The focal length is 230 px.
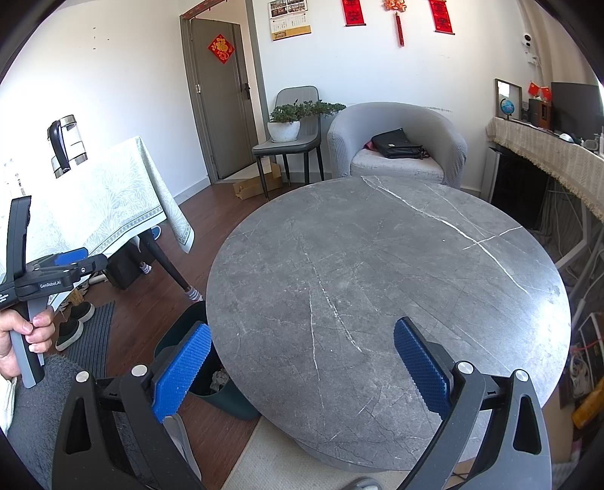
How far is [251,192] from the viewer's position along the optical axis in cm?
180.7

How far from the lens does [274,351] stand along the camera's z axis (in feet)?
0.560

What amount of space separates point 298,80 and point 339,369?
1.866m

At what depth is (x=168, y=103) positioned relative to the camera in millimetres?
1556

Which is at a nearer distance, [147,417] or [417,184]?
[147,417]

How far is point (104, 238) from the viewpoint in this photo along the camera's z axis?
1.552ft

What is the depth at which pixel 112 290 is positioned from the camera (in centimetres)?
106.6

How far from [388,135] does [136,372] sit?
154.9 centimetres

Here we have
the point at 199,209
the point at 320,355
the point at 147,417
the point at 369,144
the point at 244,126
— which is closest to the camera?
the point at 147,417

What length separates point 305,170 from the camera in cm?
137.5

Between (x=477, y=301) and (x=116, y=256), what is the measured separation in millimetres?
1446

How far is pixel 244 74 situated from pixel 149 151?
156.3 centimetres

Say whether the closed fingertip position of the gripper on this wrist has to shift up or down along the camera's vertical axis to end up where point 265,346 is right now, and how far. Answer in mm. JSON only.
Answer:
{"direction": "down", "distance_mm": 38}

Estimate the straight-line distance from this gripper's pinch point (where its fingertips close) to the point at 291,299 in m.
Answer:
0.086

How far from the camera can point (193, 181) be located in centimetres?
213.9

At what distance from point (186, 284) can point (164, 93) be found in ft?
6.194

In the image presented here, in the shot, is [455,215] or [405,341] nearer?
[405,341]

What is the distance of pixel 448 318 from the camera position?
0.169 metres

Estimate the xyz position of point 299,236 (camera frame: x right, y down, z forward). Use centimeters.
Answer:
(-0.2, -2.3, 29.8)

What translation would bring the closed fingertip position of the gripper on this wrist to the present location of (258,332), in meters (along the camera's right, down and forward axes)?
(-0.038, 0.030, 0.058)

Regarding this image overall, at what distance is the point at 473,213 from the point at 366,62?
4.955ft

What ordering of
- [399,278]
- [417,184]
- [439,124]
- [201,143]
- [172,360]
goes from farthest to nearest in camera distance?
[201,143] → [439,124] → [417,184] → [399,278] → [172,360]

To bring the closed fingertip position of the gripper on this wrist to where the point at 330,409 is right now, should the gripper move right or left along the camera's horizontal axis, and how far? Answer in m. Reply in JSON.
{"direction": "right", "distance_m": 0.018}

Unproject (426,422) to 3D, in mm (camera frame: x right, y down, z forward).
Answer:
(83, 111, 106)

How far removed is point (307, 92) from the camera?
1381 millimetres

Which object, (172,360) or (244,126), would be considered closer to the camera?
(172,360)

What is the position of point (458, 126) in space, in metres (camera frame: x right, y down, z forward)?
(1.084, -0.888, 1.146)
